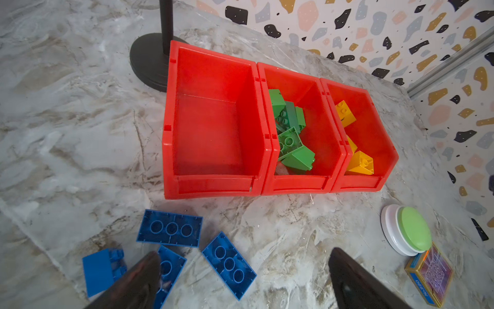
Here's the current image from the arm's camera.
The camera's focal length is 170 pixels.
Pushing it toward the image centre, which direction does the black round-based stand at (150, 49) go: right or left?
A) right B) left
Answer: A)
When laying out callouts, which side of the blue brick at (103, 265), left or right, is nearer the gripper?
A) left B) right
Answer: B)
